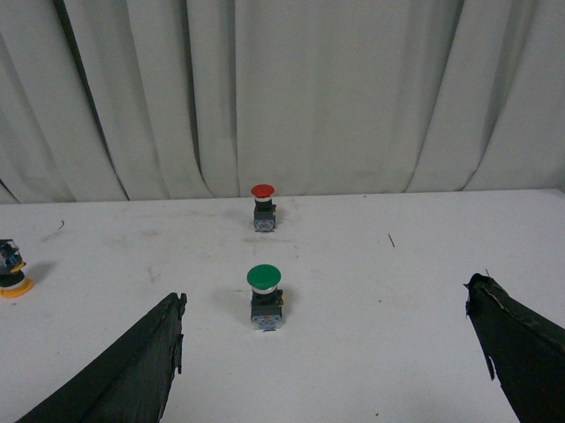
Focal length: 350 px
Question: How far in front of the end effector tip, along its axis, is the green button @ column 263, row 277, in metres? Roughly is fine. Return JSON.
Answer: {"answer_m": 0.23}

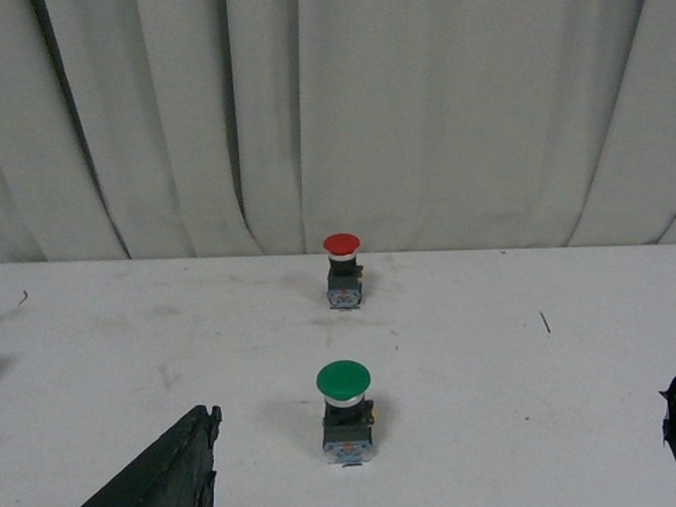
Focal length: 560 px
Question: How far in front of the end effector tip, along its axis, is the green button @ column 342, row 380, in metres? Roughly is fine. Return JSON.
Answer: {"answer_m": 0.23}

